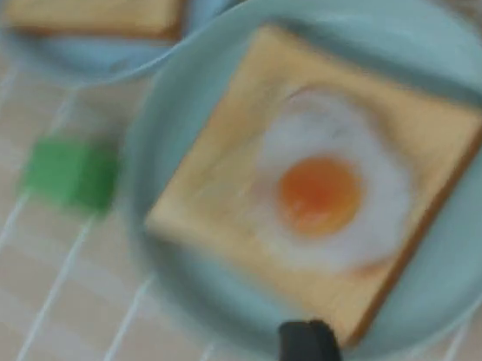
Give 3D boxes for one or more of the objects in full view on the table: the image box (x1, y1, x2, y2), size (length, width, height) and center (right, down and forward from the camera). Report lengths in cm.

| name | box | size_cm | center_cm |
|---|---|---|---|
| green block | [19, 137, 119, 214] | [3.7, 3.3, 3.4] | [-8.4, -0.2, 40.2] |

